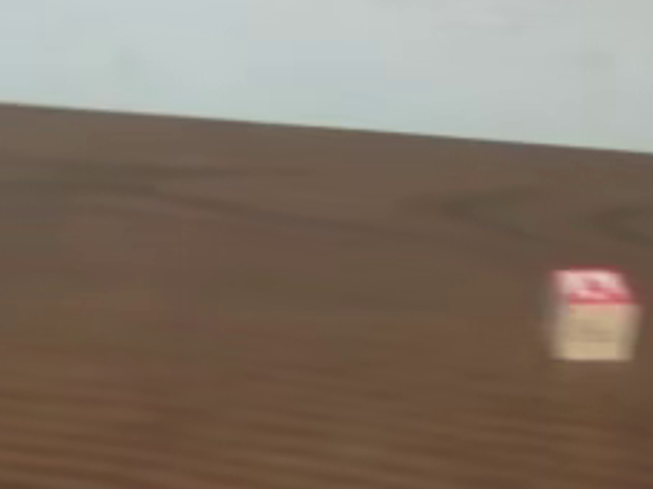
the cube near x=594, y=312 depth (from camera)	0.412 m
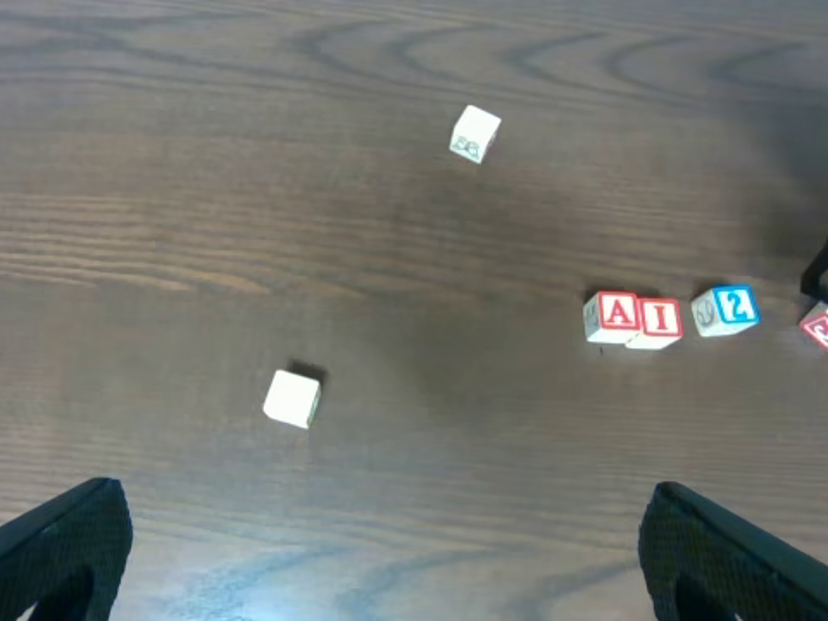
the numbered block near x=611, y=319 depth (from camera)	0.406 m
